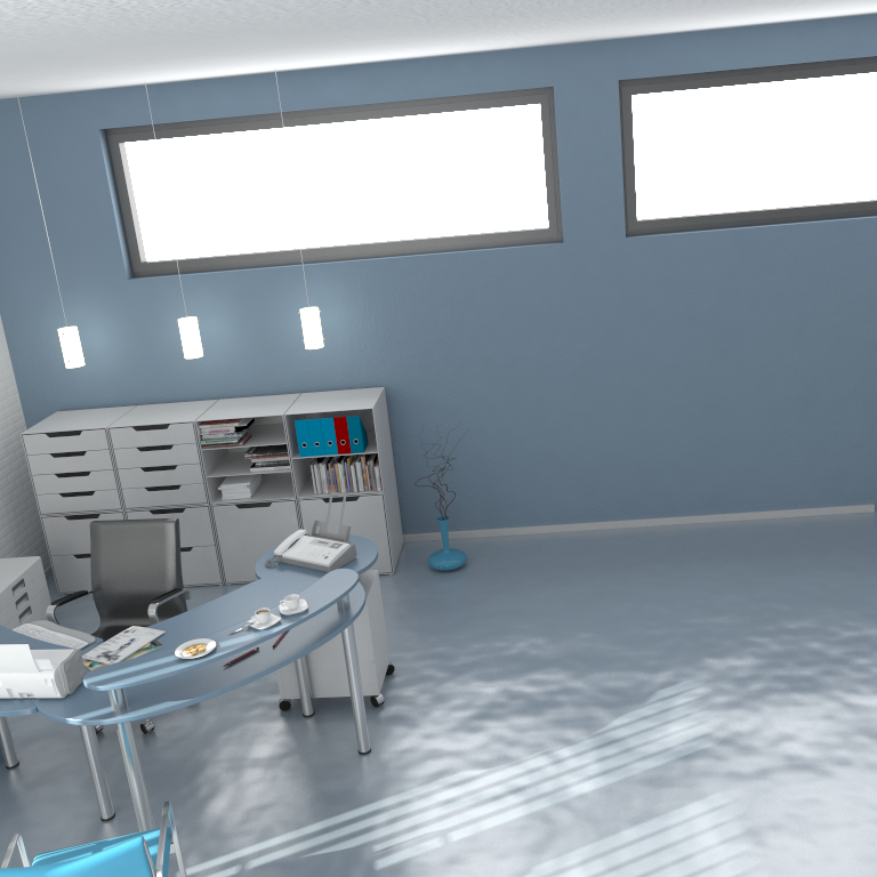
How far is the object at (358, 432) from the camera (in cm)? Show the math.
Endpoints: (355, 415), (360, 453)
Real size ≈ 24.3 cm
Size in the image = √((360 - 355)² + (453 - 415)²) = 38 px
Focal length ≈ 1010 px
Depth = focal length × real size / size in the image = 1010 × 24.3 / 38 = 645.9 cm
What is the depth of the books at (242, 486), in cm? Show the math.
Endpoints: (219, 488), (260, 483)
Real size ≈ 27.6 cm
Size in the image = √((260 - 219)² + (488 - 483)²) = 41 px
Depth = focal length × real size / size in the image = 1010 × 27.6 / 41 = 679.9 cm
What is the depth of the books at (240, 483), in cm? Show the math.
Endpoints: (220, 484), (259, 484)
Real size ≈ 25.8 cm
Size in the image = 259 - 220 = 39 px
Depth = focal length × real size / size in the image = 1010 × 25.8 / 39 = 668.2 cm
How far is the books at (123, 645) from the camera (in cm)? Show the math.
Endpoints: (82, 656), (164, 631)
Real size ≈ 37.2 cm
Size in the image = √((164 - 82)² + (656 - 631)²) = 86 px
Depth = focal length × real size / size in the image = 1010 × 37.2 / 86 = 436.9 cm
